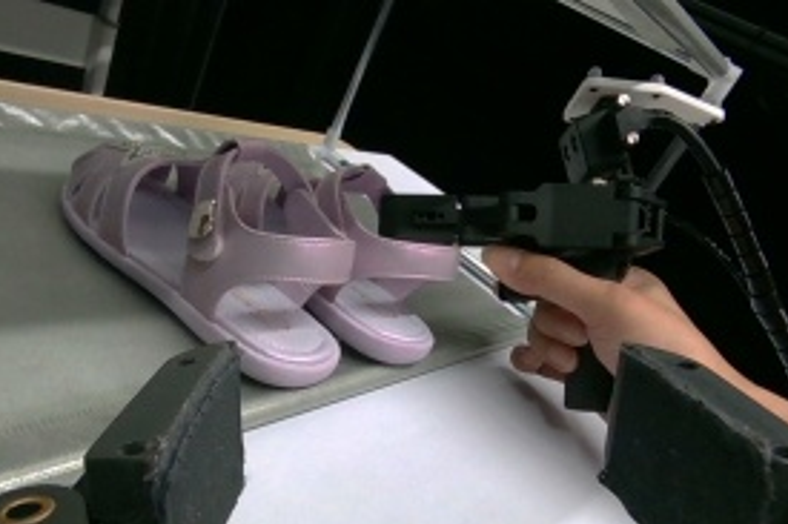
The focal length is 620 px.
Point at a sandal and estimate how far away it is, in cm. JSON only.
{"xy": [236, 273], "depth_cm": 23.3}
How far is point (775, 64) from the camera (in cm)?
110.5
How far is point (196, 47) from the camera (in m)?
1.670
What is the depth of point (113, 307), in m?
0.253
